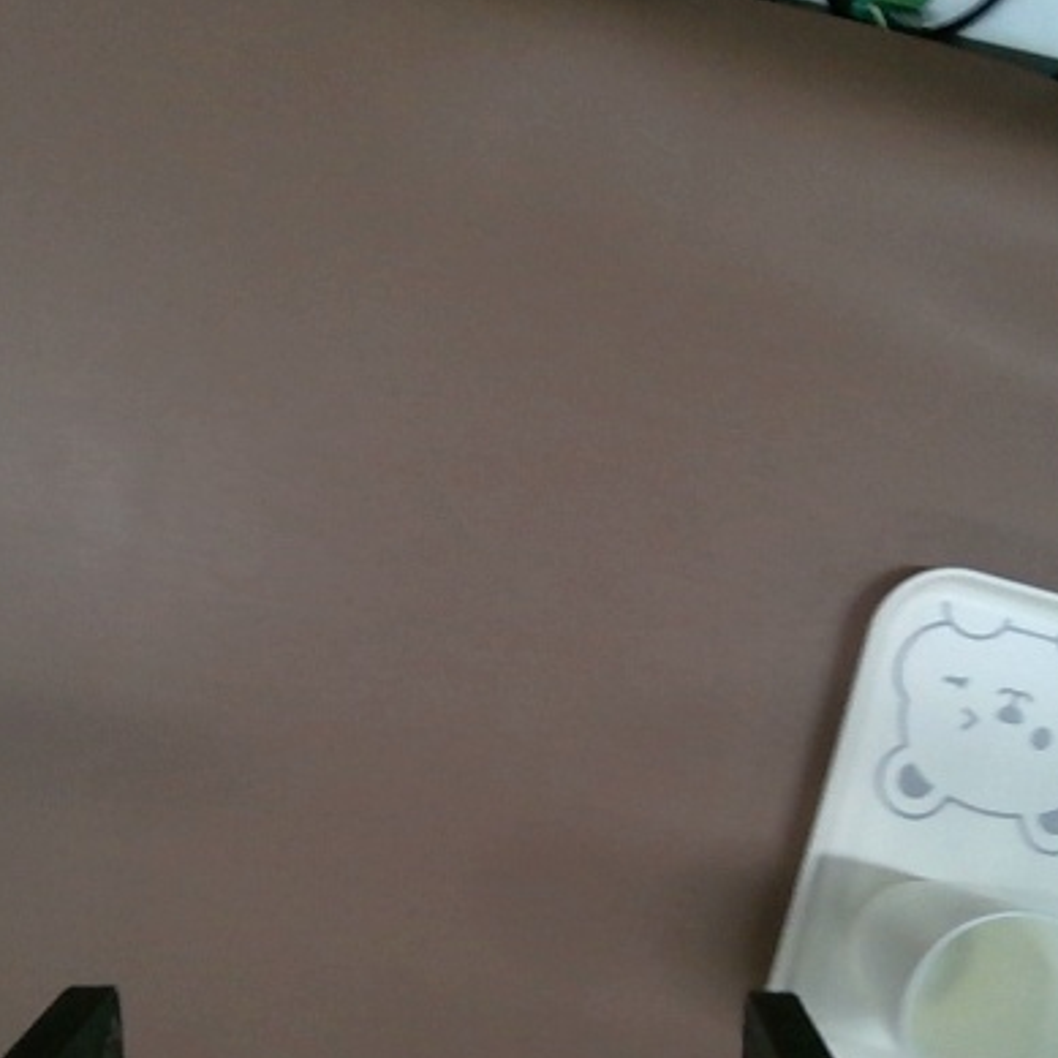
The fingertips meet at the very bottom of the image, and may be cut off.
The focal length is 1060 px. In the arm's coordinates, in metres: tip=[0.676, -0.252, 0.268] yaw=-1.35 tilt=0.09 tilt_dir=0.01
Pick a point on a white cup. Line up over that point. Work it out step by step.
White cup: at (1029, 1018)
Going straight down, the gripper lands at: (463, 797)
Offset right in the image ≈ 0.212 m
Offset up in the image ≈ -0.082 m
Image right, in the arm's axes = (cos(yaw), sin(yaw)) = (cos(-1.35), sin(-1.35)) = (0.219, -0.976)
Image up, in the arm's axes = (-sin(yaw), cos(yaw)) = (0.976, 0.219)
Move = offset right × image right + offset up × image up = 0.212 × (0.219, -0.976) + (-0.082) × (0.976, 0.219) = (-0.034, -0.225) m
Goal = tip + move = (0.676, -0.252) + (-0.034, -0.225) = (0.642, -0.477) m
Length of the move = √((-0.034)² + (-0.225)²) = 0.228 m
Already lined up (within 0.02 m)? 0.228 ≥ 0.02, so no
